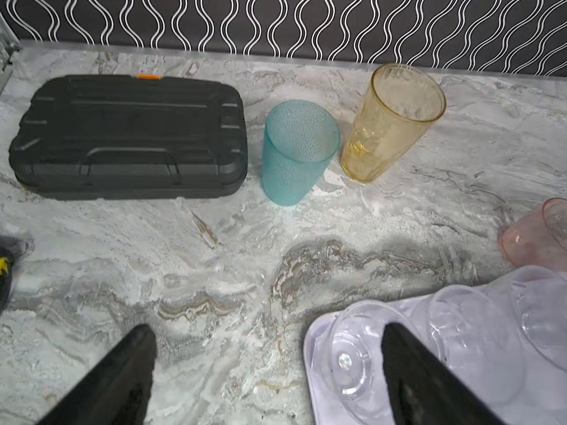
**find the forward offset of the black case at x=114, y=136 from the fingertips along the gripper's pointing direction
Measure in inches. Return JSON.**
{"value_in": 10}

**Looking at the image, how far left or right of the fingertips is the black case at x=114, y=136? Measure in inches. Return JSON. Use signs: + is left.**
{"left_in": 7}

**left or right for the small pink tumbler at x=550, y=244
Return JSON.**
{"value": "right"}

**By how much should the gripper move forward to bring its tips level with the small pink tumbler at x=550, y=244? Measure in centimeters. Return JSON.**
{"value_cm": 20}

